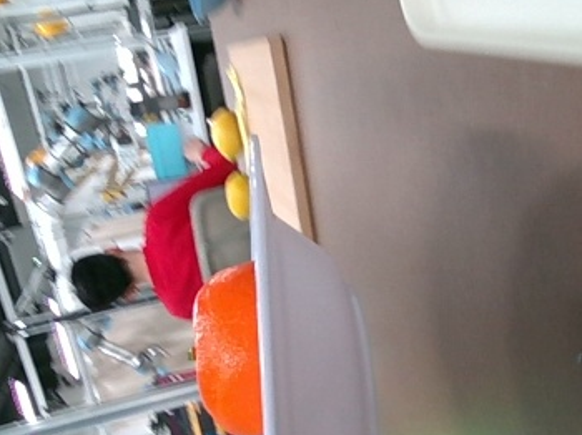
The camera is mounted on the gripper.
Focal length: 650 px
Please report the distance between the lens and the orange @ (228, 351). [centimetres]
It's about 21.9 cm away.
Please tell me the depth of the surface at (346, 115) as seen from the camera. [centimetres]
The depth is 54.6 cm.
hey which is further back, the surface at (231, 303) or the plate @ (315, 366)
It would be the surface at (231, 303).
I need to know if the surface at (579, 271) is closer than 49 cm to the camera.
yes
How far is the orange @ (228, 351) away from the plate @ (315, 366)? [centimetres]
approx 5.6 cm
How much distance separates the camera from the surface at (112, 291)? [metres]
2.031 m or so.
